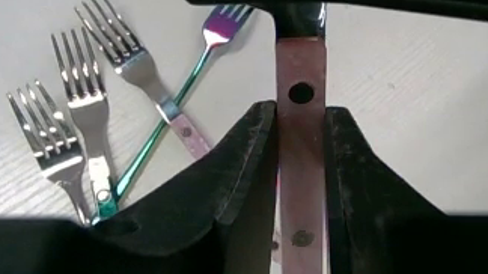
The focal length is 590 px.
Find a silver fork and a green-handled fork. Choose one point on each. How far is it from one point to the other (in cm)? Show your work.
Silver fork: at (53, 140), depth ≈ 37.6 cm
Green-handled fork: at (225, 23), depth ≈ 40.9 cm
Difference in the image plane ≈ 13.0 cm
Depth difference = 40.9 − 37.6 = 3.3 cm
Straight-line distance = √(difference in the image plane² + depth difference²) = √(13.0² + 3.3²) = 13.4 cm
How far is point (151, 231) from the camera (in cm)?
7.2
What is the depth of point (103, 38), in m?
0.403
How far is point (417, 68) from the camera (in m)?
0.431
